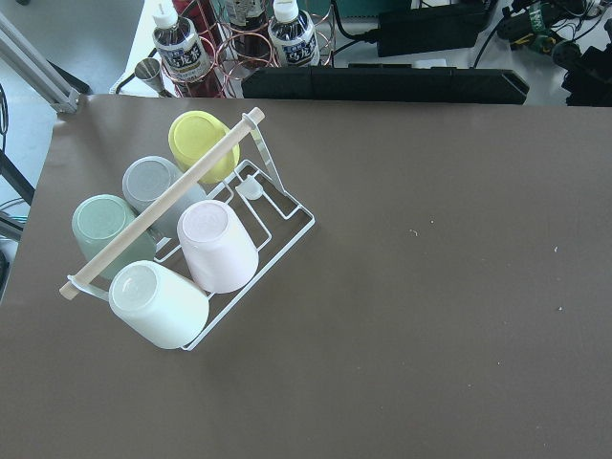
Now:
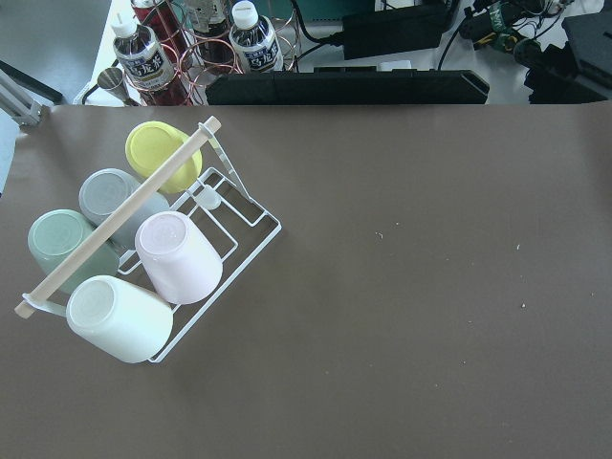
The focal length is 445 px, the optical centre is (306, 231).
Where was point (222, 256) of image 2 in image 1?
[257, 247]
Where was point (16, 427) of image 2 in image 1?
[48, 409]
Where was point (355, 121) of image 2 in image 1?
[391, 118]
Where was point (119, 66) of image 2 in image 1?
[156, 57]
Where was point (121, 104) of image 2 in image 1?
[156, 95]
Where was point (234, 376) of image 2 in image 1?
[265, 367]
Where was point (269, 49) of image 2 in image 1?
[307, 43]
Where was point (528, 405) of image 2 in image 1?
[562, 409]
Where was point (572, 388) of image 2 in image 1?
[607, 394]
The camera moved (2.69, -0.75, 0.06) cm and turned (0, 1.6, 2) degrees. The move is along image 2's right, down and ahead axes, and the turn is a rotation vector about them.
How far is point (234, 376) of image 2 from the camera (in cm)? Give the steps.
In image 1: (265, 367)
Lens distortion: small
With the camera's turn undone = (265, 367) rotated by (0, -1.6, -2) degrees = (257, 369)
Shift in x = 257 − 234 = 23 px
Pixels from centre = 257 − 306 = -49 px
Depth = (focal length × move right − pixels from centre × move ahead) ÷ shift = (445 × 2.69 − (-49) × 0.06) ÷ 23 = (1197.05 − (-2.94)) ÷ 23 = 1199.99 ÷ 23 = 52.2 cm
